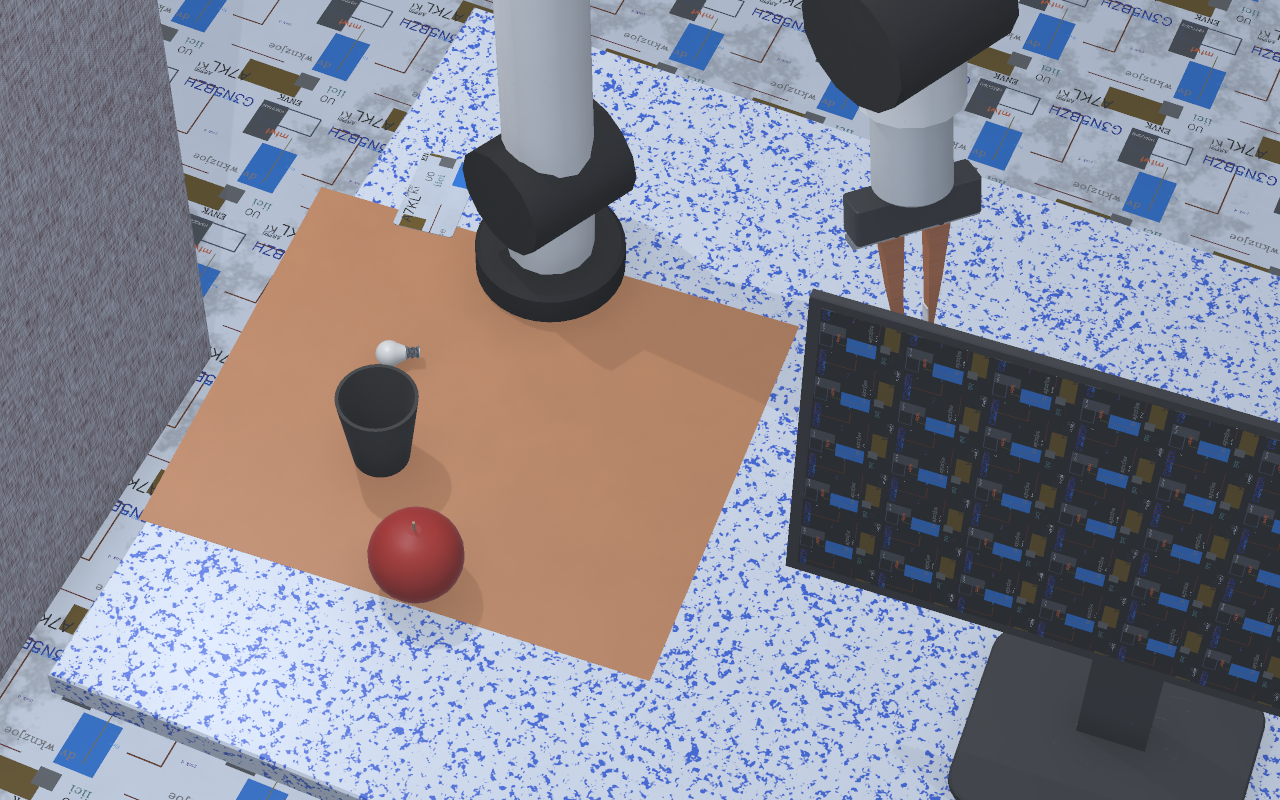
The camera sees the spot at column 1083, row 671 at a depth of 2.6 m.
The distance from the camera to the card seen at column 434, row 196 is 2.9 m.
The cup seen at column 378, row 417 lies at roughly 2.7 m from the camera.
